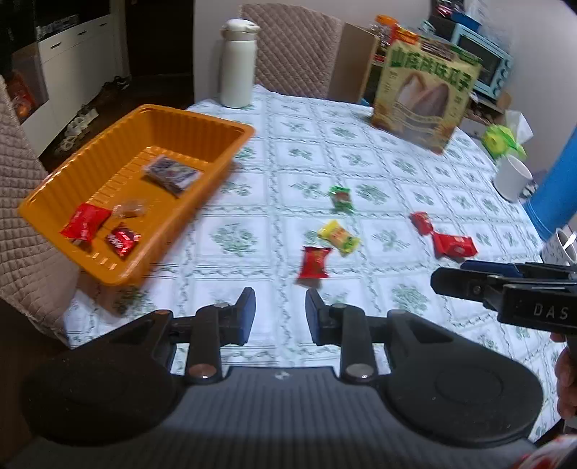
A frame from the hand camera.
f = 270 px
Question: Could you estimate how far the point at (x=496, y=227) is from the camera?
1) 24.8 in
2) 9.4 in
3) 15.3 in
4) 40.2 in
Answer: 3) 15.3 in

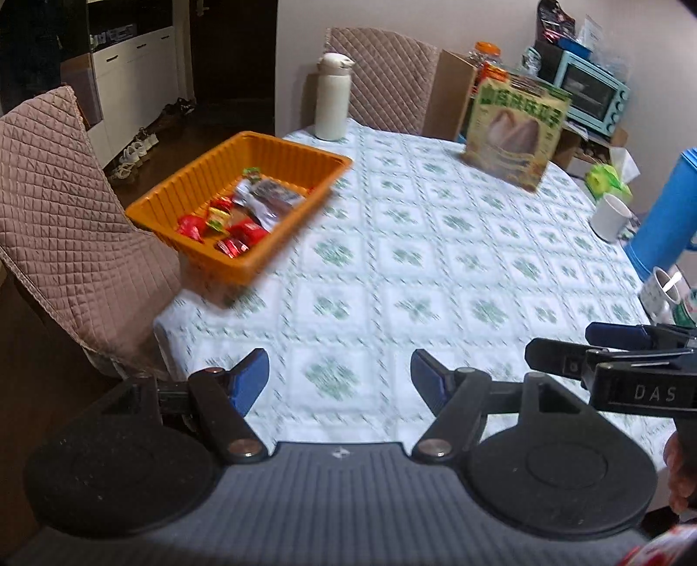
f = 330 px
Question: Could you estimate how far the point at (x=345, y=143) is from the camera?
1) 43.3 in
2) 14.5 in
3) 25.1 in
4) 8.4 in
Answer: 3) 25.1 in

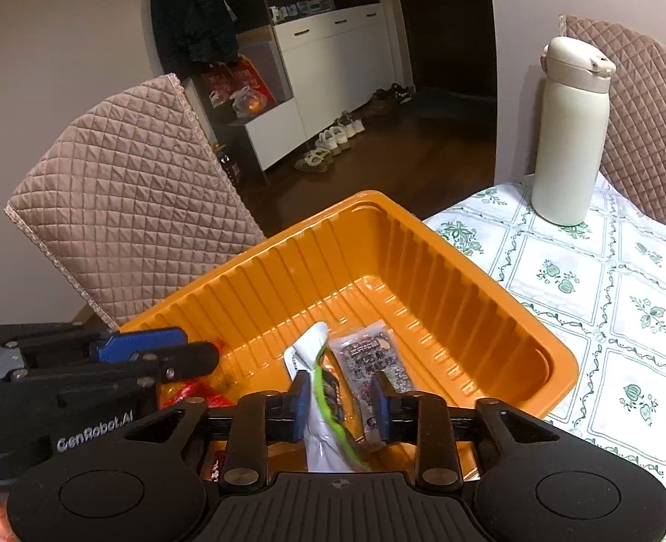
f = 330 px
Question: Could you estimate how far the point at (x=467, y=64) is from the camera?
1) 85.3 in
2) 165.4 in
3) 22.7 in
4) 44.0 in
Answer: 1) 85.3 in

